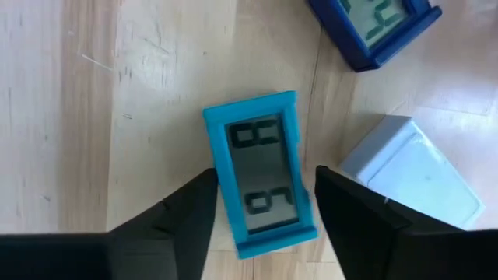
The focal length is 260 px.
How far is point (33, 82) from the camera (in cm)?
9.5
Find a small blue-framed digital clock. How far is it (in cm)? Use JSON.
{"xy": [253, 128], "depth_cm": 9.7}
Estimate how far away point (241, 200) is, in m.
0.10
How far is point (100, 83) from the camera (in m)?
0.10
